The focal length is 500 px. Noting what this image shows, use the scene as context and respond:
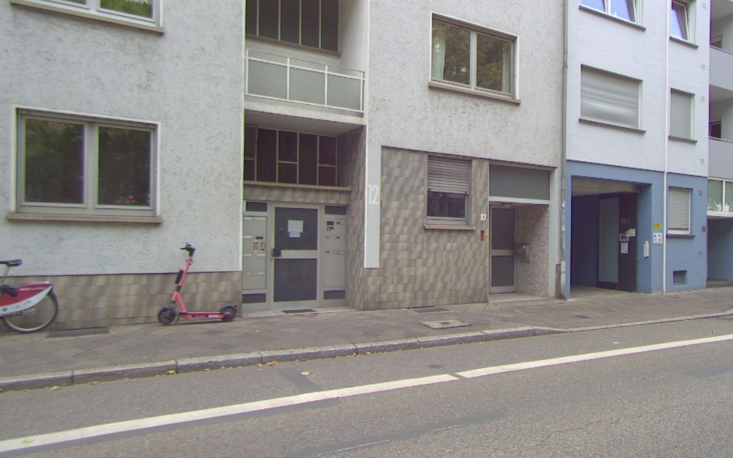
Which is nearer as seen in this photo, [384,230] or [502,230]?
[384,230]

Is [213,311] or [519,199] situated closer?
[213,311]

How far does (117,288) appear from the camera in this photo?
25.8ft

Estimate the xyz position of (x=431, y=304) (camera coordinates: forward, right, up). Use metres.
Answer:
(9.91, 1.33, -1.46)

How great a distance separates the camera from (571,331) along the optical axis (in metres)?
8.26

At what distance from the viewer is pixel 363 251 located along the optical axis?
31.8 feet

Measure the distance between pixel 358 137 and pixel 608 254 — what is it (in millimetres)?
9329

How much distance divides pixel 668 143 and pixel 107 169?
50.8 feet

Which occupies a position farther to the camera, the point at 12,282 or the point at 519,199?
the point at 519,199

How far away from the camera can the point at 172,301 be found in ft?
26.5

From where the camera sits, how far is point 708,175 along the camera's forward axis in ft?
49.3

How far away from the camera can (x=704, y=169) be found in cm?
1482

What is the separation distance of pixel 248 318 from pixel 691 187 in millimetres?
13679

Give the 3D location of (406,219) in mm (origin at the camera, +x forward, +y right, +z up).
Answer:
(10117, 824, 196)

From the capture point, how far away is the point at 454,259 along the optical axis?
10611 millimetres

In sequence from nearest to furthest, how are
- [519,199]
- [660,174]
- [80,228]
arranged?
[80,228], [519,199], [660,174]

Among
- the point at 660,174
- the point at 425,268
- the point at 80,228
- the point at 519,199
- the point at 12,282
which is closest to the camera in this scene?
the point at 12,282

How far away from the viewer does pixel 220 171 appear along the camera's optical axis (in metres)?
8.50

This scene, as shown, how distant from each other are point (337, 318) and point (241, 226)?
257 centimetres

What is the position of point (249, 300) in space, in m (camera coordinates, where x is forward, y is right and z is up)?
(9.47, -2.18, -1.29)

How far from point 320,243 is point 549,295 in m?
5.70

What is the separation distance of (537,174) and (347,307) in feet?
19.6

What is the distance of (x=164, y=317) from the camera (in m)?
7.97
